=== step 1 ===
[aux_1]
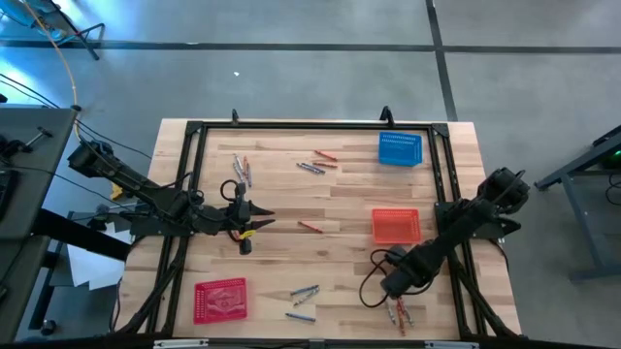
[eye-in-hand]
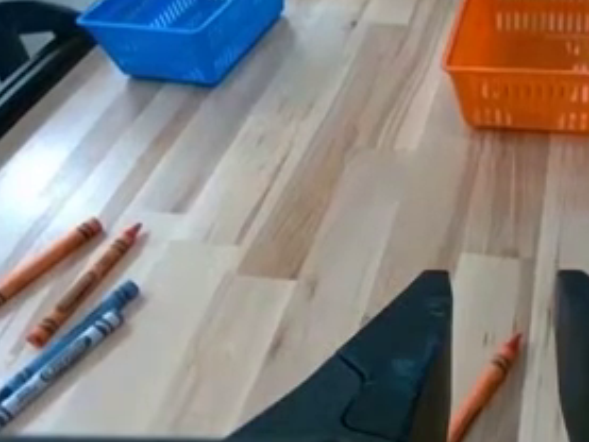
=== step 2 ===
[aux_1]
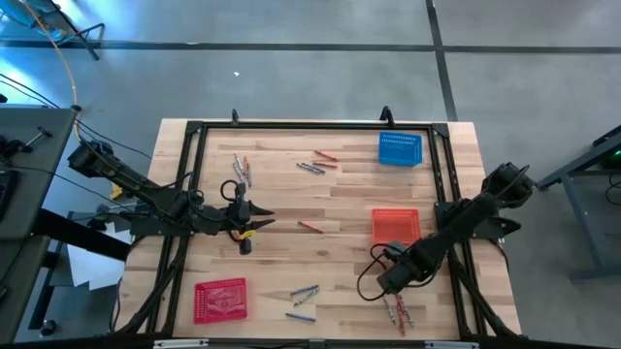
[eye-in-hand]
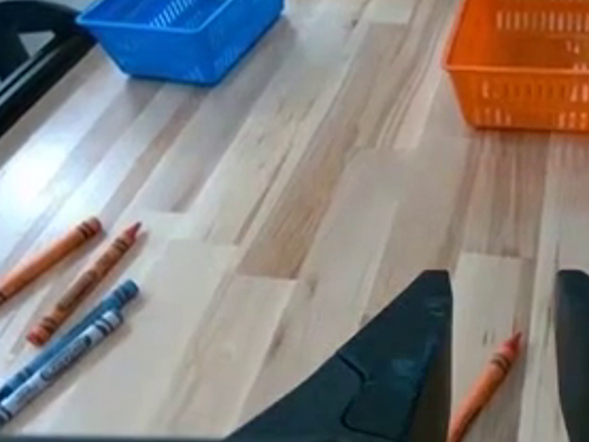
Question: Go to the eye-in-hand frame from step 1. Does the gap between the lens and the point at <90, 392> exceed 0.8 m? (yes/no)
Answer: no

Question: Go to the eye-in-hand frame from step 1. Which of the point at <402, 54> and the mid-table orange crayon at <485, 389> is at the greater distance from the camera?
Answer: the point at <402, 54>

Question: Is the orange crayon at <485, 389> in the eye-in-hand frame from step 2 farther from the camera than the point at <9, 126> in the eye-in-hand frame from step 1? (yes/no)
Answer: no

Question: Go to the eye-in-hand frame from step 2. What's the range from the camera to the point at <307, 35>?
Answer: roughly 0.601 m

